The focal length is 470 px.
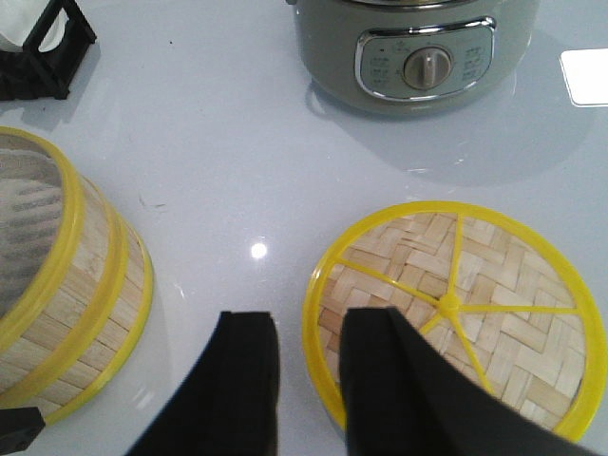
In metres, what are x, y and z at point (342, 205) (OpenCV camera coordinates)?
(0.040, -0.011, 0.449)

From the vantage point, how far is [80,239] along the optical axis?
1.065ft

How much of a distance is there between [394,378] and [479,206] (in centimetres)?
34.9

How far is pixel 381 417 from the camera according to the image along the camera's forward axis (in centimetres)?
7.9

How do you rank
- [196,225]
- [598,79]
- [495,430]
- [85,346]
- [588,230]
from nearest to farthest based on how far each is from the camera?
1. [495,430]
2. [85,346]
3. [588,230]
4. [196,225]
5. [598,79]

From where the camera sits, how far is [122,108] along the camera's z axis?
567 millimetres

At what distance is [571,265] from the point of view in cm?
36.7

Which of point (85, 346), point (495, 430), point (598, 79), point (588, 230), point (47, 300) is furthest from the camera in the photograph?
point (598, 79)

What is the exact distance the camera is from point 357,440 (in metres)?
0.077

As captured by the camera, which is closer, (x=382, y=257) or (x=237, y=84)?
(x=382, y=257)

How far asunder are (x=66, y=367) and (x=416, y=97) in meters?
0.365

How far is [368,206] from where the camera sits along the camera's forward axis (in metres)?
0.445

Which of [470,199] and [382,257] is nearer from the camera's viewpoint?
[382,257]

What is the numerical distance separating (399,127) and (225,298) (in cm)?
25.0

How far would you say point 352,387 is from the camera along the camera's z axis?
3.47 inches

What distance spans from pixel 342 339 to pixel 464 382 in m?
0.031

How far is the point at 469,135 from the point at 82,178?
14.11 inches

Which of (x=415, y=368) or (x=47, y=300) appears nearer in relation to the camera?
(x=415, y=368)

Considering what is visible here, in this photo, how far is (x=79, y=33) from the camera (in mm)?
622

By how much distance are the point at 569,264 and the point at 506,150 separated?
13.5 cm

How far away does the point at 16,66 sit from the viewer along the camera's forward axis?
0.575 m

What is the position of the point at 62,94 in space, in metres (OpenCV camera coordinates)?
(-0.295, -0.151, 0.584)

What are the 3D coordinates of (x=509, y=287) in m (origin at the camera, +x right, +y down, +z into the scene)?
(0.154, 0.052, 0.348)
